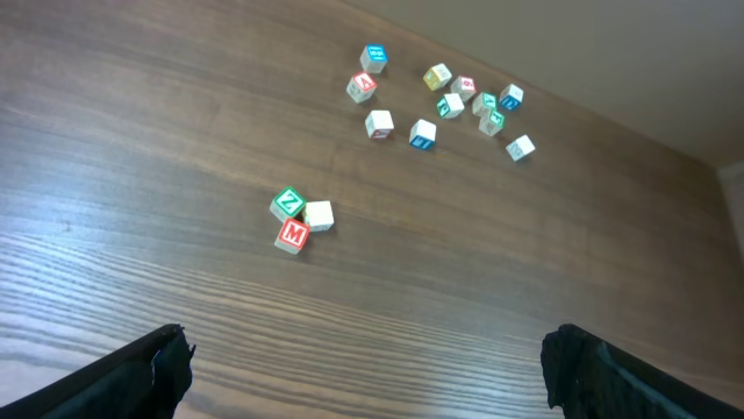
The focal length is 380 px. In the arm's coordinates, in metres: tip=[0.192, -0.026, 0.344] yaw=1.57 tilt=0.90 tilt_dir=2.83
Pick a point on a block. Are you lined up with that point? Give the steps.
Block: at (295, 231)
Spot straight below the gripper: (251, 356)
Offset right in the picture ≈ 0.030 m
Offset up in the picture ≈ 0.138 m
Picture right, in the arm's axes = (cos(yaw), sin(yaw)) = (cos(1.57), sin(1.57)) = (0.001, 1.000)
Picture up, in the arm's axes = (-sin(yaw), cos(yaw)) = (-1.000, 0.001)
Move = offset right * picture right + offset up * picture up = 0.030 * (0.001, 1.000) + 0.138 * (-1.000, 0.001) = (-0.138, 0.030) m
New position = tip + move = (0.192, -0.026) + (-0.138, 0.030) = (0.054, 0.004) m
Length of the move = sqrt((-0.138)^2 + 0.030^2) = 0.141 m
Lined up (within 0.02 m)? 0.141 >= 0.02, so no
